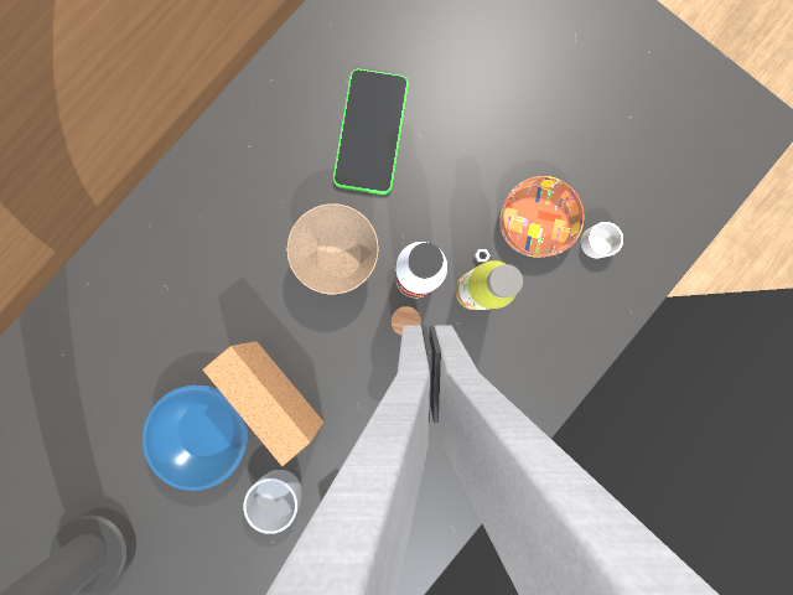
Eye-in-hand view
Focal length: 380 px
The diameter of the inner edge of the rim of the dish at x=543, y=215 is 9.6 cm.
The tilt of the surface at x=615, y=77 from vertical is 90°.
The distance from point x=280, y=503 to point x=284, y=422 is 13.9 cm.
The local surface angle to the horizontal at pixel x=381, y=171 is 0°.
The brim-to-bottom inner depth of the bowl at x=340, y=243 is 5.1 cm.
